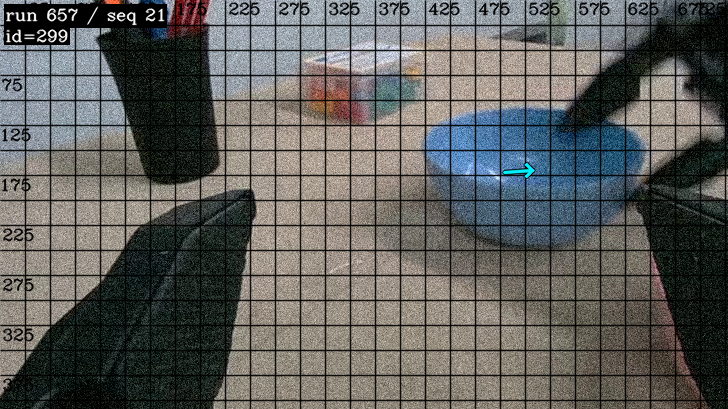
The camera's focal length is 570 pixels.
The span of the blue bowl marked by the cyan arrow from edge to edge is 120 mm.
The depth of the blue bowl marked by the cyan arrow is 407 mm.
